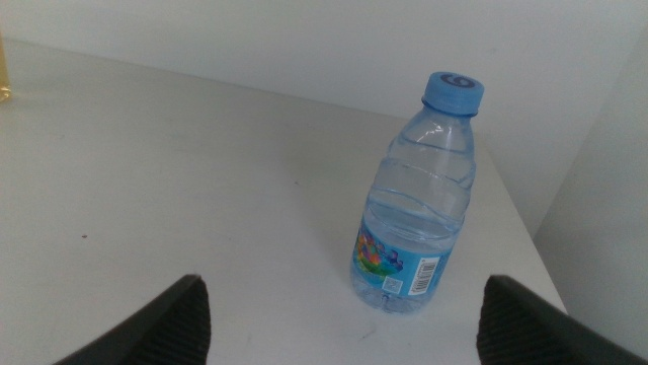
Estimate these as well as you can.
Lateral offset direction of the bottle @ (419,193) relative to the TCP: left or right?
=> right
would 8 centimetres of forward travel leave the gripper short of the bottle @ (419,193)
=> yes
